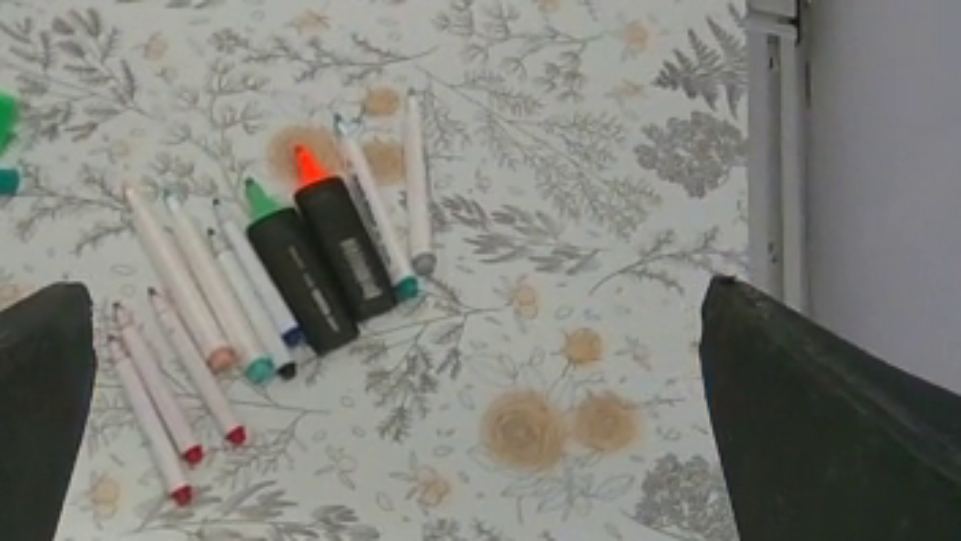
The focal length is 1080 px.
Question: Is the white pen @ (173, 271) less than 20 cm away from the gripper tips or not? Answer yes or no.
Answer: no

